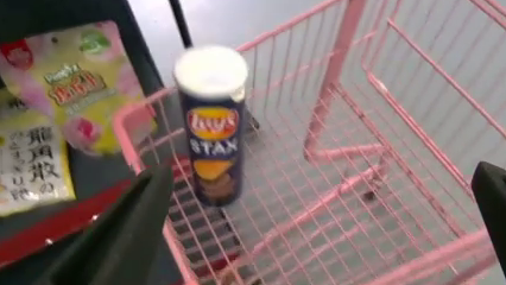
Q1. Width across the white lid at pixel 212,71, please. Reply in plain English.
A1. Just about 65 mm.

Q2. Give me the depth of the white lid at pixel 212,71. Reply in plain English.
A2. Depth: 347 mm.

